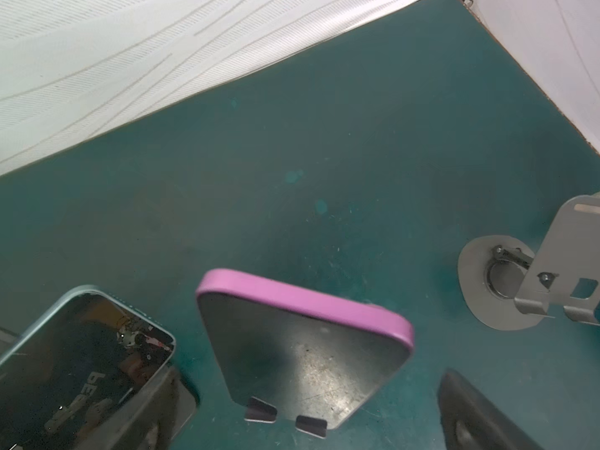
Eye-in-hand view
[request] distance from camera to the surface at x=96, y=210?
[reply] 28.6 centimeters
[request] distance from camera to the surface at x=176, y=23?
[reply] 26.8 centimeters
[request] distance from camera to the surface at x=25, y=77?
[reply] 24.7 centimeters
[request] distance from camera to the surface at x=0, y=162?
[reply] 29.5 centimeters
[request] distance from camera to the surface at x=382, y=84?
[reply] 32.7 centimeters
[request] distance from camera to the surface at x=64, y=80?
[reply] 26.3 centimeters
